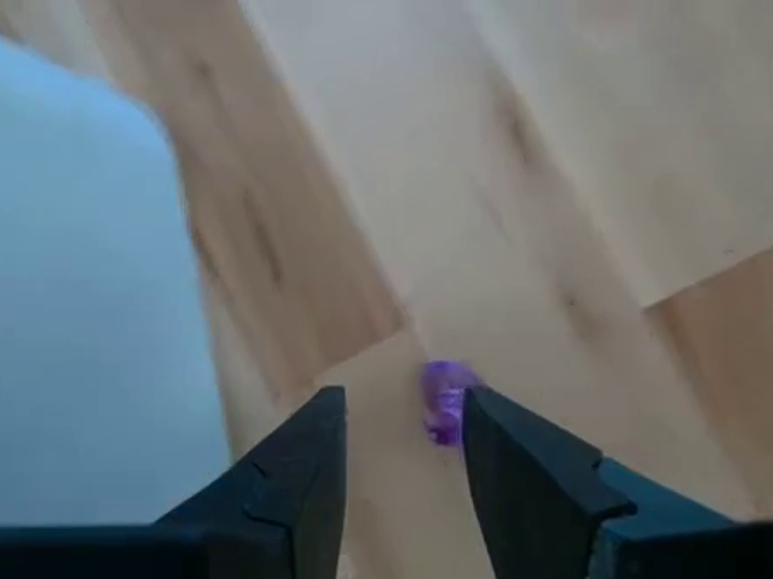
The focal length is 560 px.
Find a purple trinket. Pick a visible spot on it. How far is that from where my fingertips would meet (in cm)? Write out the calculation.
Where the fingertips would meet: pixel (412, 408), depth: about 10.9 cm
Purple trinket: pixel (444, 404), depth: about 12.8 cm
Forward = object depth - fingertip depth = 12.8 - 10.9 = 1.9 cm
Right of the fingertips: about 0.9 cm
Down from the fingertips: about 0.2 cm
Distance = sqrt(forward^2 + right^2 + down^2) = sqrt(1.9^2 + 0.9^2 + 0.2^2) = 2.1 cm
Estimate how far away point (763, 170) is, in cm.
10.0
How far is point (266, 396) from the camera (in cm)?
14.6
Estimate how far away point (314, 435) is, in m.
0.081
